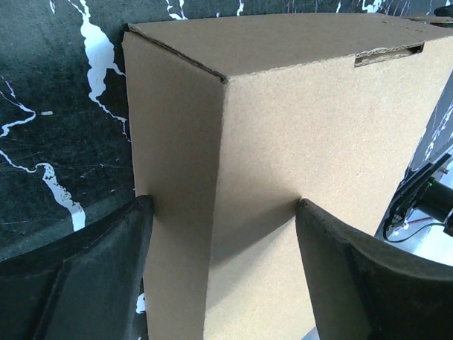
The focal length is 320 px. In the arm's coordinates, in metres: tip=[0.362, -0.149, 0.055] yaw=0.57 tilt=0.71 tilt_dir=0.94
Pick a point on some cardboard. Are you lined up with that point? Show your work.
Cardboard: at (283, 102)
Spot straight below the gripper: (222, 202)
Offset right in the image: about 0.006 m
Offset up in the image: about 0.058 m
Image right, in the arm's axes = (cos(yaw), sin(yaw)) = (cos(0.57), sin(0.57)) = (0.842, 0.540)
Image up, in the arm's axes = (-sin(yaw), cos(yaw)) = (-0.540, 0.842)
Move = offset right * image right + offset up * image up = 0.006 * (0.842, 0.540) + 0.058 * (-0.540, 0.842) = (-0.026, 0.052) m
Goal = tip + move = (0.362, -0.149) + (-0.026, 0.052) = (0.336, -0.097) m
Length of the move = sqrt((-0.026)^2 + 0.052^2) = 0.058 m
Lined up (within 0.02 m)? 0.058 >= 0.02, so no
